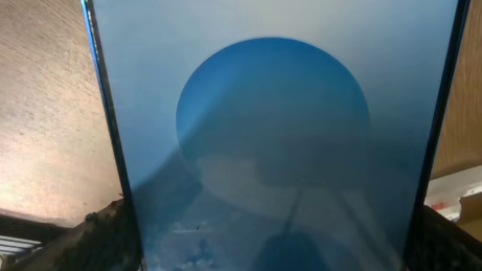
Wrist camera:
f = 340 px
Q: How much do I need to move up or down, in my own frame, to center the gripper on the phone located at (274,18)? Report lengths in mm. No need to be exact. Don't use digits.
A: fifty-seven millimetres up
Q: Estimate the distance between the camera and the phone. Report lengths in mm. No need to be exact. Don't use digits.
A: sixty-eight millimetres
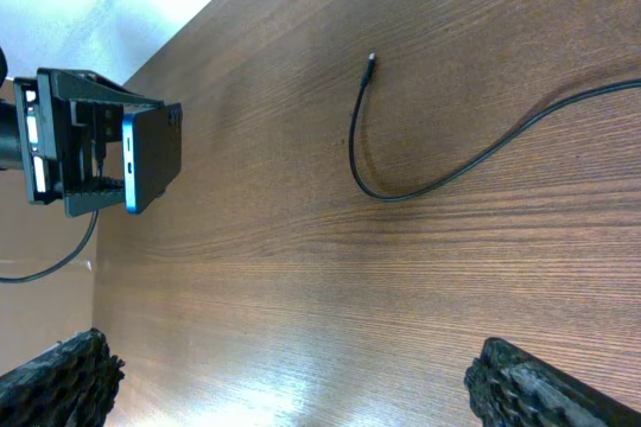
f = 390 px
Q: How much do I need to move up or down, in my own frame, to center the gripper on the phone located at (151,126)? Report lengths in mm. No need to be exact. Don't use digits.
A: seven millimetres up
Q: Estimate the distance between the camera and the phone. Report lengths in mm. No need to be exact. Don't use digits.
A: three hundred one millimetres
